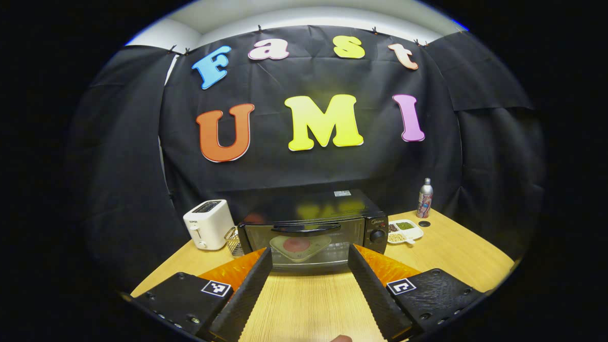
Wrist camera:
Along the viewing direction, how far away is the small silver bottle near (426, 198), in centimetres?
roughly 49.7 cm
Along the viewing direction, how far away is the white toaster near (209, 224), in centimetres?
roughly 44.1 cm
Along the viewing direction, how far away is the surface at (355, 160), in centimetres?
roughly 70.2 cm
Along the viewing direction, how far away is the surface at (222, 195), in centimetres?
roughly 70.4 cm
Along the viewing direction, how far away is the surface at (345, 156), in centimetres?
roughly 70.4 cm
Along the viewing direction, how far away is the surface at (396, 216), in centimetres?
roughly 58.3 cm
